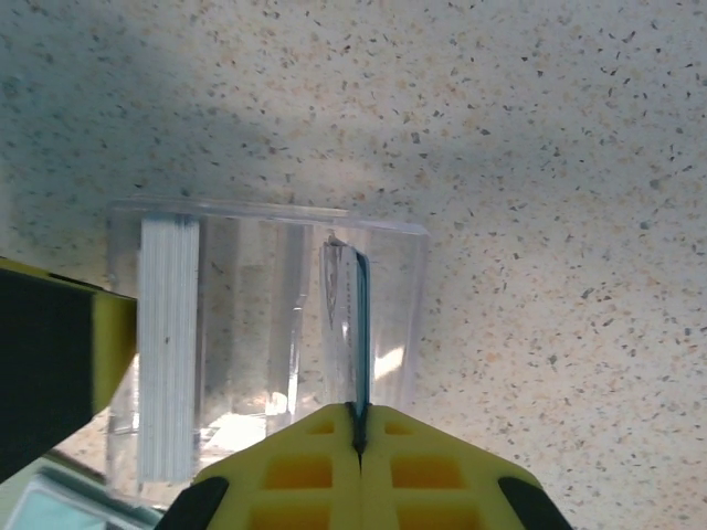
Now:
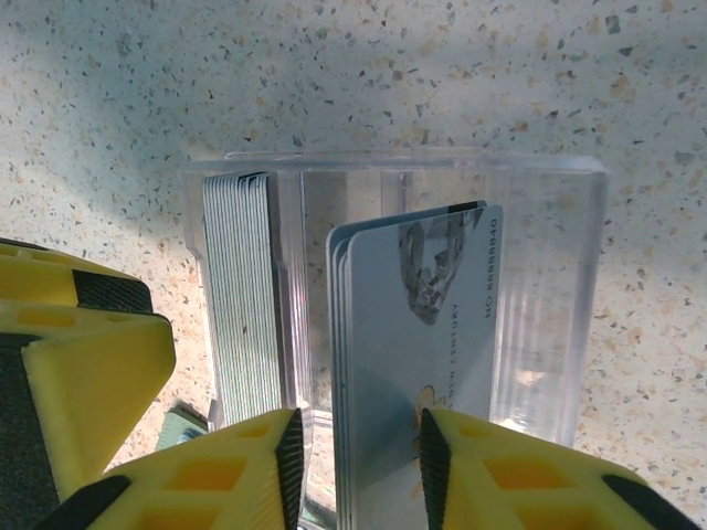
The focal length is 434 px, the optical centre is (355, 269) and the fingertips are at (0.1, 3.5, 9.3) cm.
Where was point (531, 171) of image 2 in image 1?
[384, 230]
